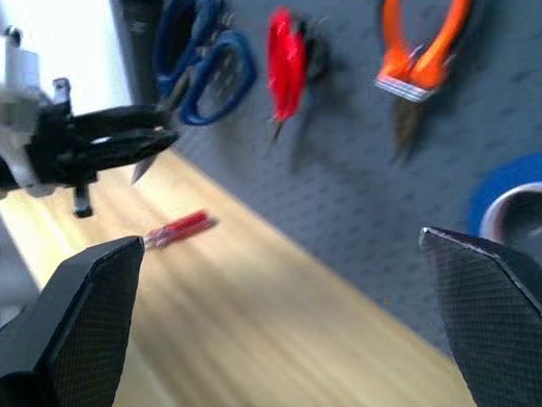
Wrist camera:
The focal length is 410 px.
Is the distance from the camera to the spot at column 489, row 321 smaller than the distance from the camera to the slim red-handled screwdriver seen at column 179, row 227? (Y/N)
Y
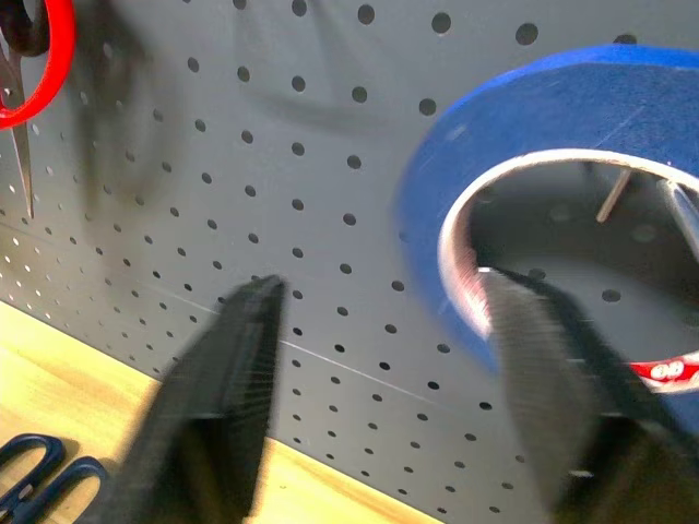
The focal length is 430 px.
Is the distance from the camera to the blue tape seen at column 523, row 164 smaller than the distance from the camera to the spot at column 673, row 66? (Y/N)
N
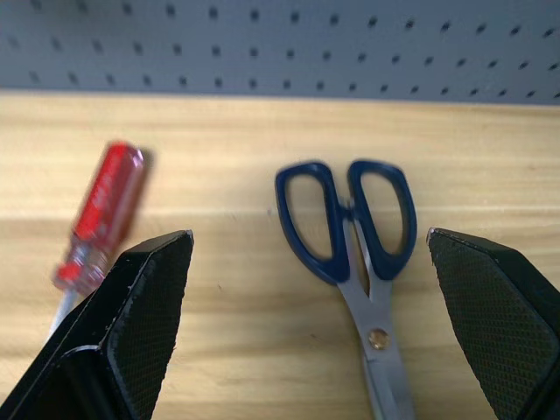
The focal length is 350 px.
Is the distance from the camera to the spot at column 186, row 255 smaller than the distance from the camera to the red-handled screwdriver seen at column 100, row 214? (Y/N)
Y
